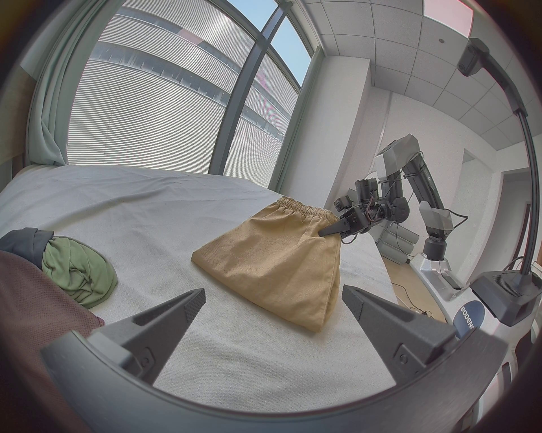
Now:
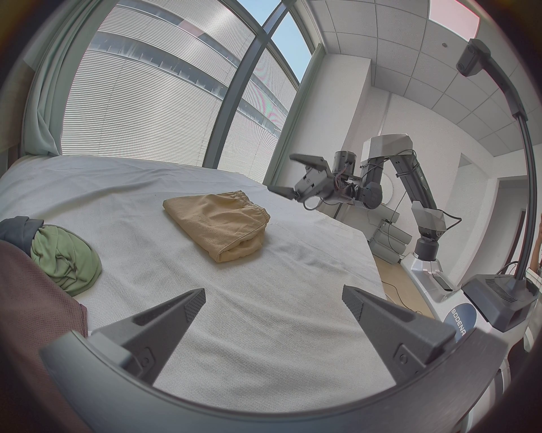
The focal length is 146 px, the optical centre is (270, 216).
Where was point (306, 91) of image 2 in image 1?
[308, 94]
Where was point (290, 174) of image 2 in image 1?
[295, 177]
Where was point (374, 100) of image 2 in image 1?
[375, 100]
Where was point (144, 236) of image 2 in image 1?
[158, 246]
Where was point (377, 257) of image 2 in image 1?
[385, 258]
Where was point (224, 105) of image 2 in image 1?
[227, 112]
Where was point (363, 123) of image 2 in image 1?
[365, 123]
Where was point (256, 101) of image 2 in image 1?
[258, 107]
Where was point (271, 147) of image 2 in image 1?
[275, 151]
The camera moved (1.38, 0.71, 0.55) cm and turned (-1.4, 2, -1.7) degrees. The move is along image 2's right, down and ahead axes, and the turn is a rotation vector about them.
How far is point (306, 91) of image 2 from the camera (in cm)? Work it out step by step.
In image 1: (308, 94)
Lens distortion: too large to triangulate
Estimated depth ≈ 175.1 cm
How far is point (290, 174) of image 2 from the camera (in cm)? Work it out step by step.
In image 1: (295, 177)
Lens distortion: small
Corrected for the turn = (295, 177) rotated by (1.4, -2, 1.7) degrees = (291, 174)
Disparity in x = 291 - 290 = 1 px, too small to triangulate
Estimated depth ≈ 214.9 cm
